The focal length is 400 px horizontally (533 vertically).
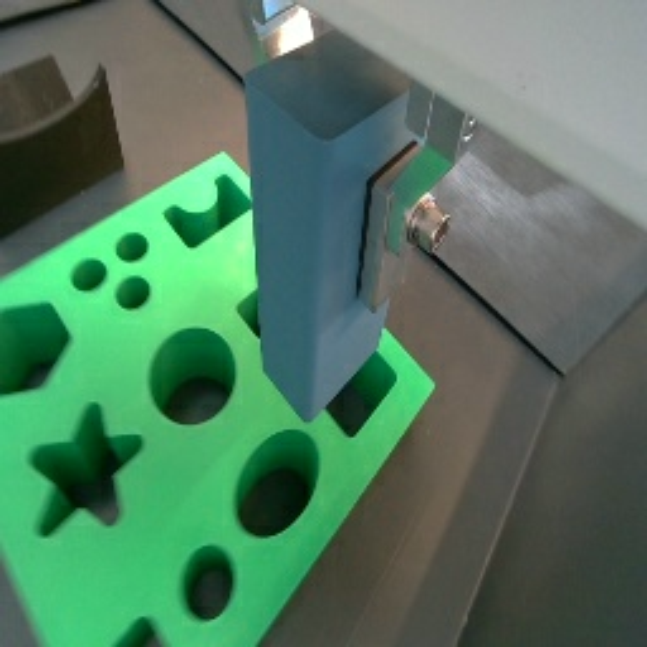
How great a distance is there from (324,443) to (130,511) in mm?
109

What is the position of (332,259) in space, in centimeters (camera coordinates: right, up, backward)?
(0.5, 1.6, -12.3)

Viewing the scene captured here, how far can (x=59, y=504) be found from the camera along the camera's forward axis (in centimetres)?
21.2

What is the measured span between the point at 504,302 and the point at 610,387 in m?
0.102

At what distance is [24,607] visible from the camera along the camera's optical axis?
0.721ft

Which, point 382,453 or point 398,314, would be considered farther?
point 398,314

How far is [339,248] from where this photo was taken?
124 millimetres

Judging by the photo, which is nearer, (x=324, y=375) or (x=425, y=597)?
(x=324, y=375)

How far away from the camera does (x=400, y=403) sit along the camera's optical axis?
0.854 feet

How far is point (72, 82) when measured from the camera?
0.426 m

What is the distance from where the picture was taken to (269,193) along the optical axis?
0.122 meters

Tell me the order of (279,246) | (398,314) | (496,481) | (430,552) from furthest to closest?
(398,314) → (496,481) → (430,552) → (279,246)

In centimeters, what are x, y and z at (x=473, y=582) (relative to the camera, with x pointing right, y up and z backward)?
(10.6, -13.0, -26.5)

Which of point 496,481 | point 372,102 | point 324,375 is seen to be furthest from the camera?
point 496,481

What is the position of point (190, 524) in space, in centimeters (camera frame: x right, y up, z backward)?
(-6.6, -7.8, -20.7)

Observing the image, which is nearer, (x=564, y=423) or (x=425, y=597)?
(x=425, y=597)

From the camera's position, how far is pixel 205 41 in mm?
493

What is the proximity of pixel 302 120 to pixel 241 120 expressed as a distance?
378 millimetres

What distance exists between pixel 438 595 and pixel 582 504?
9.9 cm

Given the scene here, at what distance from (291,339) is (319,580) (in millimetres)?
155

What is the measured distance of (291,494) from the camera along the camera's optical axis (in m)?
0.270

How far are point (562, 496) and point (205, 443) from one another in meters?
0.230

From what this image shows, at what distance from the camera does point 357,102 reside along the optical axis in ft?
0.349
